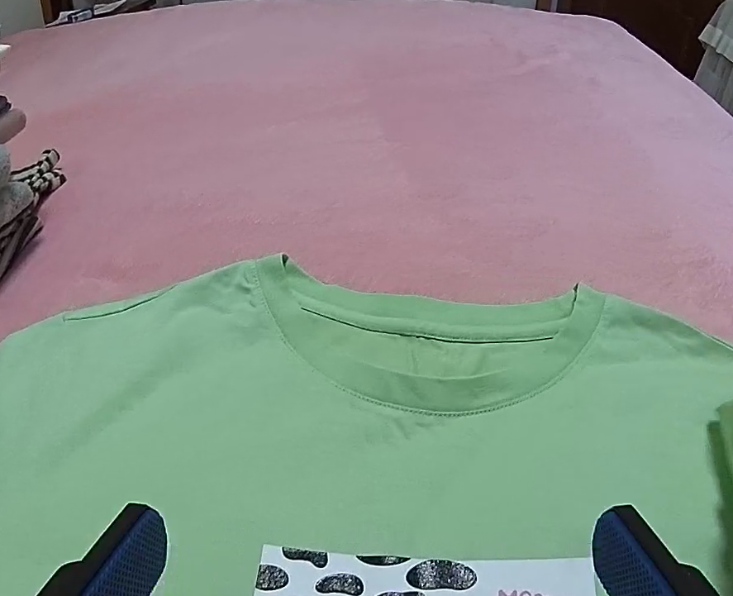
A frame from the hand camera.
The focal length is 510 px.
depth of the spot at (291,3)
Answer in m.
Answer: 1.085 m, roughly.
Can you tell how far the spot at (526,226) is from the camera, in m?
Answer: Close to 0.361 m.
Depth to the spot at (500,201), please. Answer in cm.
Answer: The camera is 38.5 cm from the spot at (500,201).
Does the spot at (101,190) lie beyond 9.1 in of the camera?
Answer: yes
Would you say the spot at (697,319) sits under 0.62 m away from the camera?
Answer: yes
